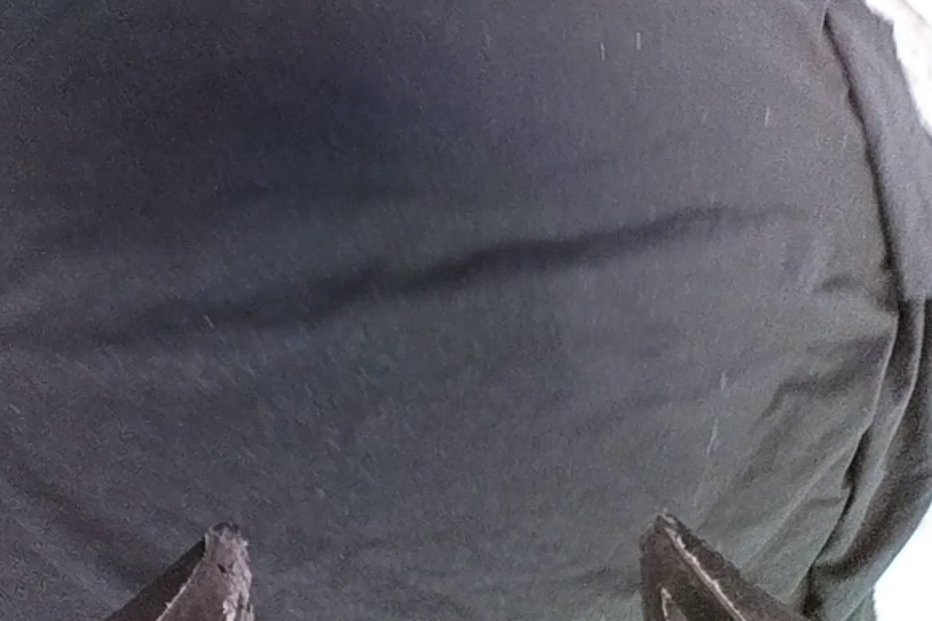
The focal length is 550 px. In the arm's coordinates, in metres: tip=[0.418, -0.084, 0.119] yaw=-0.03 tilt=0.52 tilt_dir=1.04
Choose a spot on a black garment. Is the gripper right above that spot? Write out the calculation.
Black garment: pixel (432, 236)
Spot straight below the gripper: (369, 422)
Gap right in the image ≈ 0.023 m
Gap up in the image ≈ 0.067 m
Image right, in the arm's axes = (cos(yaw), sin(yaw)) = (cos(-0.03), sin(-0.03)) = (1.000, -0.030)
Image up, in the arm's axes = (-sin(yaw), cos(yaw)) = (0.030, 1.000)
Move = gap right × image right + gap up × image up = 0.023 × (1.000, -0.030) + 0.067 × (0.030, 1.000) = (0.025, 0.066) m
Goal = tip + move = (0.418, -0.084) + (0.025, 0.066) = (0.443, -0.018) m
Distance to move = √(0.025² + 0.066²) = 0.071 m
Lined up (within 0.02 m)? 0.071 ≥ 0.02, so no
